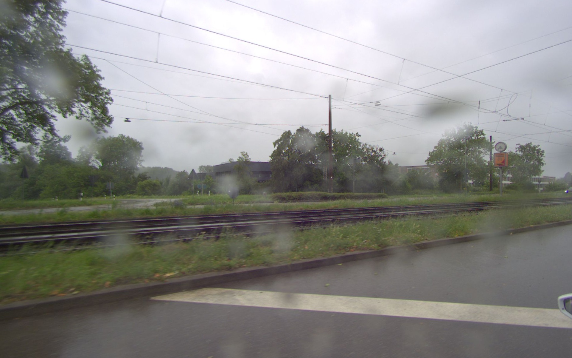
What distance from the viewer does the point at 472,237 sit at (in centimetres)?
772

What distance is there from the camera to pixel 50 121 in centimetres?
2572

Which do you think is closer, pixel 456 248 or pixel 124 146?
pixel 456 248

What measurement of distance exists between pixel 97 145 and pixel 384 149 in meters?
70.4

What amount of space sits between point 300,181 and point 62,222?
42184 mm

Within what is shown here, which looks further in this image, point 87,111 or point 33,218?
point 87,111

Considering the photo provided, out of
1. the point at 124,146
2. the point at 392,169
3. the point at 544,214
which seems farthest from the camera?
the point at 124,146

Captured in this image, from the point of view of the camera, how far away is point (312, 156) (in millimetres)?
49383

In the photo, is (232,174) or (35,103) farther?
(232,174)

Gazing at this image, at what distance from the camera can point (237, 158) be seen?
58808 mm

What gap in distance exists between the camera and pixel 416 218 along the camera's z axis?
8.89m

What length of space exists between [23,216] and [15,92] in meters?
21.8

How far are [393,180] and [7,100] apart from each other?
53022 millimetres

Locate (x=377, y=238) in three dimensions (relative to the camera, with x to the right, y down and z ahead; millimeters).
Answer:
(1930, 1187, 6313)

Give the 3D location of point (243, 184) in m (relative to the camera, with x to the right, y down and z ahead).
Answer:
(-7.97, 0.56, 52.33)

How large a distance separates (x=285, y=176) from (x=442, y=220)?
41919 mm

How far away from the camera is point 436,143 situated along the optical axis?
61.9 meters

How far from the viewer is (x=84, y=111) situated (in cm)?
2537

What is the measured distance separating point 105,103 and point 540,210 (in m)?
31.4

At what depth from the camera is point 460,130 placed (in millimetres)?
54489

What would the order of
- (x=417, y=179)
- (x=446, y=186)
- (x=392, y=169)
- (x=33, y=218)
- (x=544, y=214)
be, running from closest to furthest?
(x=33, y=218) → (x=544, y=214) → (x=392, y=169) → (x=446, y=186) → (x=417, y=179)

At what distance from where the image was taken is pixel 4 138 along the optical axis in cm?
2514

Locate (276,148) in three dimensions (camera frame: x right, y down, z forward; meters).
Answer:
(-2.13, -5.44, 51.21)
